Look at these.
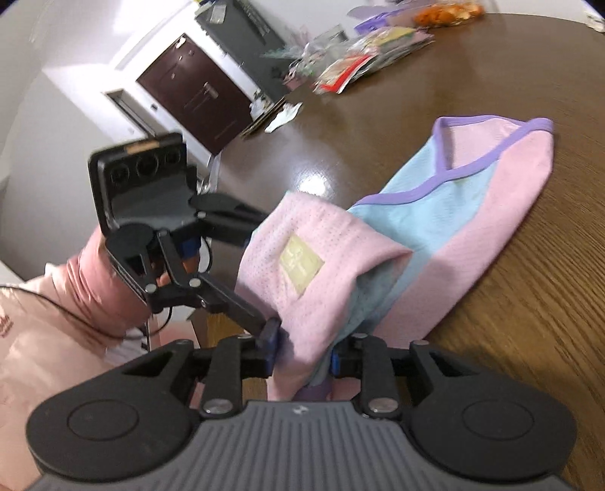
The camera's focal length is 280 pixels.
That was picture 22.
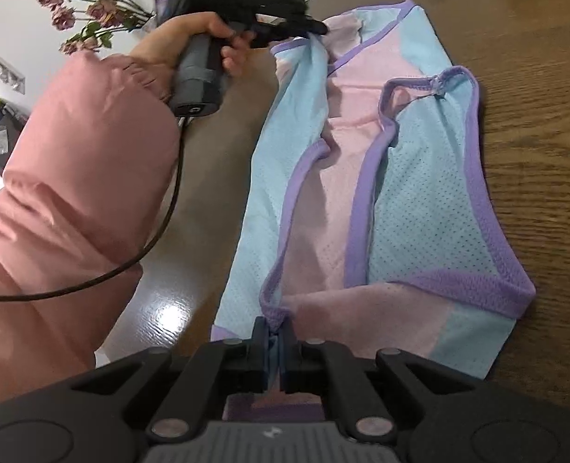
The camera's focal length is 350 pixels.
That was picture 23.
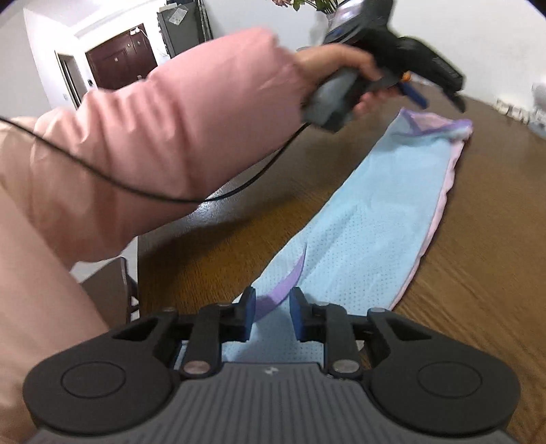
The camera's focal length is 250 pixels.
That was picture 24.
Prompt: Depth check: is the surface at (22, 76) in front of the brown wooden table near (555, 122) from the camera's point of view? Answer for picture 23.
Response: no

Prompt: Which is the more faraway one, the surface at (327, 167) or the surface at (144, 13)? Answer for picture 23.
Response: Probably the surface at (144, 13).

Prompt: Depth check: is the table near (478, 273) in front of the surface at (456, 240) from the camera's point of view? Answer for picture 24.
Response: yes

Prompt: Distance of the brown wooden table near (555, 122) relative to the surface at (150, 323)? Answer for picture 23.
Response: I get 0.36 m.

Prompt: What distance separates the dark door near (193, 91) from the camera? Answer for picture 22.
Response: The depth is 3.65 m.

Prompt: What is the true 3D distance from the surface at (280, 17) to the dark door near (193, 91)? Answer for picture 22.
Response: The distance is about 2.43 m.

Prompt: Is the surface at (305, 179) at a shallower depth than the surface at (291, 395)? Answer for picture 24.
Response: no

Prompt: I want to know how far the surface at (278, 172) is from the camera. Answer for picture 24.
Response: Approximately 0.34 m.

